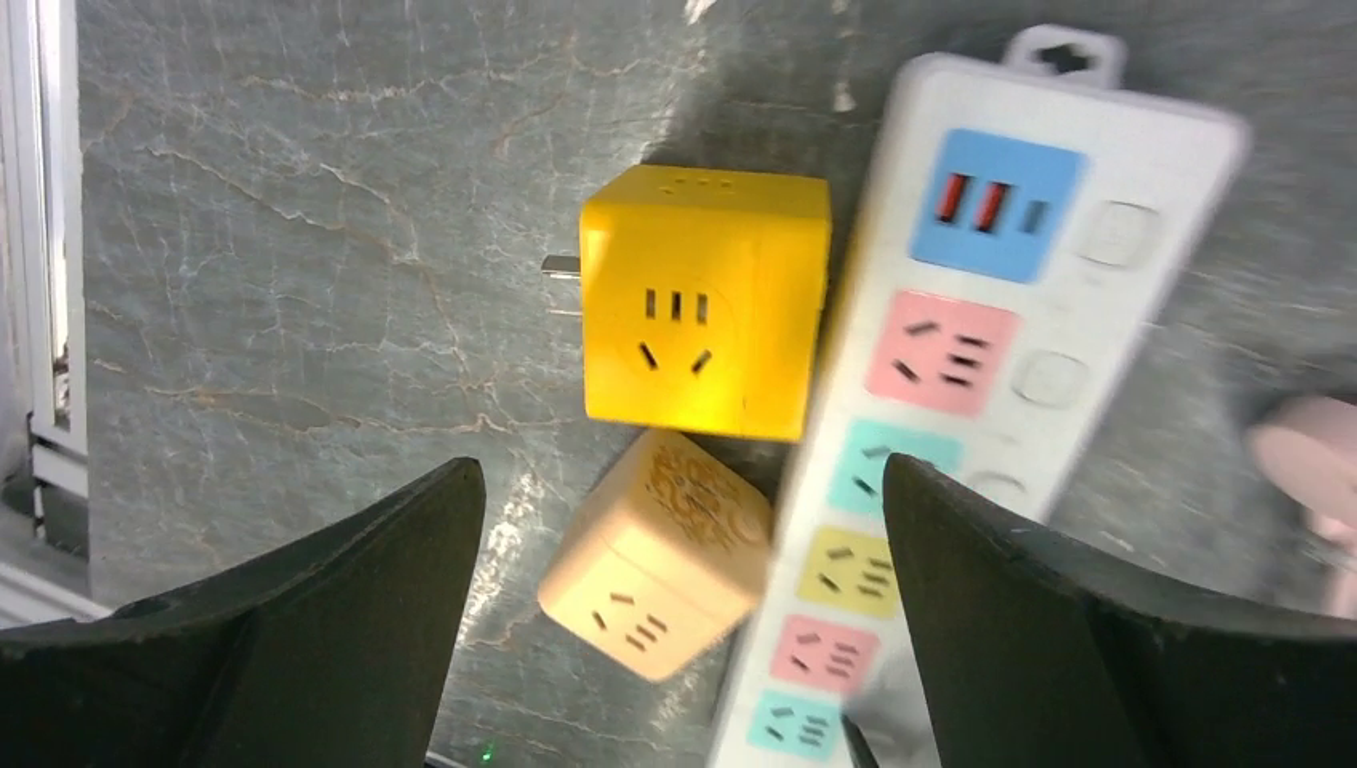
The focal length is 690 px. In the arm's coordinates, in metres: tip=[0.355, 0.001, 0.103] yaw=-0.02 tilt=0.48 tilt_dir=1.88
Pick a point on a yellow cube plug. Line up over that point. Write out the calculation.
Yellow cube plug: pixel (704, 240)
Where the gripper would land: (702, 404)
Error right in the image ≈ 0.000 m
Error up in the image ≈ 0.042 m
Image right, in the arm's axes = (cos(yaw), sin(yaw)) = (cos(-0.02), sin(-0.02)) = (1.000, -0.020)
Image up, in the arm's axes = (-sin(yaw), cos(yaw)) = (0.020, 1.000)
Move = error right × image right + error up × image up = 0.000 × (1.000, -0.020) + 0.042 × (0.020, 1.000) = (0.001, 0.042) m
Goal = tip + move = (0.355, 0.001) + (0.001, 0.042) = (0.356, 0.043) m
Length of the move = √(0.001² + 0.042²) = 0.042 m
Lined up before the move (within 0.02 m)? 0.042 ≥ 0.02, so no
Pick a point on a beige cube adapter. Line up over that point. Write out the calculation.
Beige cube adapter: pixel (652, 584)
Where the gripper would land: (702, 404)
Error right in the image ≈ -0.017 m
Error up in the image ≈ -0.066 m
Image right, in the arm's axes = (cos(yaw), sin(yaw)) = (cos(-0.02), sin(-0.02)) = (1.000, -0.020)
Image up, in the arm's axes = (-sin(yaw), cos(yaw)) = (0.020, 1.000)
Move = error right × image right + error up × image up = -0.017 × (1.000, -0.020) + (-0.066) × (0.020, 1.000) = (-0.018, -0.066) m
Goal = tip + move = (0.355, 0.001) + (-0.018, -0.066) = (0.337, -0.065) m
Length of the move = √((-0.018)² + (-0.066)²) = 0.068 m
Lined up before the move (within 0.02 m)? 0.068 ≥ 0.02, so no
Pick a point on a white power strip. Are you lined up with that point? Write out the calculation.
White power strip: pixel (1053, 176)
Where the gripper would land: (702, 404)
Error right in the image ≈ 0.082 m
Error up in the image ≈ 0.055 m
Image right, in the arm's axes = (cos(yaw), sin(yaw)) = (cos(-0.02), sin(-0.02)) = (1.000, -0.020)
Image up, in the arm's axes = (-sin(yaw), cos(yaw)) = (0.020, 1.000)
Move = error right × image right + error up × image up = 0.082 × (1.000, -0.020) + 0.055 × (0.020, 1.000) = (0.083, 0.053) m
Goal = tip + move = (0.355, 0.001) + (0.083, 0.053) = (0.438, 0.054) m
Length of the move = √(0.083² + 0.053²) = 0.098 m
Lined up (within 0.02 m)? 0.098 ≥ 0.02, so no
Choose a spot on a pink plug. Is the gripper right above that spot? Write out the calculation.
Pink plug: pixel (1303, 444)
Where the gripper would land: (702, 404)
Error right in the image ≈ 0.164 m
Error up in the image ≈ -0.017 m
Image right, in the arm's axes = (cos(yaw), sin(yaw)) = (cos(-0.02), sin(-0.02)) = (1.000, -0.020)
Image up, in the arm's axes = (-sin(yaw), cos(yaw)) = (0.020, 1.000)
Move = error right × image right + error up × image up = 0.164 × (1.000, -0.020) + (-0.017) × (0.020, 1.000) = (0.164, -0.020) m
Goal = tip + move = (0.355, 0.001) + (0.164, -0.020) = (0.519, -0.019) m
Length of the move = √(0.164² + (-0.020)²) = 0.165 m
Lined up (within 0.02 m)? 0.165 ≥ 0.02, so no
